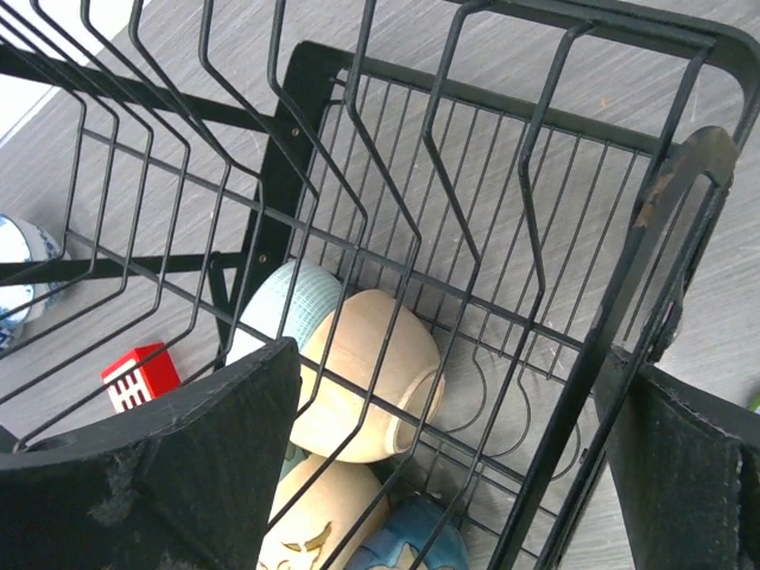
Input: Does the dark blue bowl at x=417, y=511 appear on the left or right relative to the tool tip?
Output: left
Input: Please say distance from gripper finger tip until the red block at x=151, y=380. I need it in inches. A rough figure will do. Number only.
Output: 18
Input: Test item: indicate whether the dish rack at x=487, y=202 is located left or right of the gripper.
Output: right
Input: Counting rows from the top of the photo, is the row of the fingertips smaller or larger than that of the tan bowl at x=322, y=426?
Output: smaller
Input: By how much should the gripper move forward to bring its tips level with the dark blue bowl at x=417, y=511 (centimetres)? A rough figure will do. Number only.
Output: 3
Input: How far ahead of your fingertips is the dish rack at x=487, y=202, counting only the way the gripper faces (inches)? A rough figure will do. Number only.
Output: 8
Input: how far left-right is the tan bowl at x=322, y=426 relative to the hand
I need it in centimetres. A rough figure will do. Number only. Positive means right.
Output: -8
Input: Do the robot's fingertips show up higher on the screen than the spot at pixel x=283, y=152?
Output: no
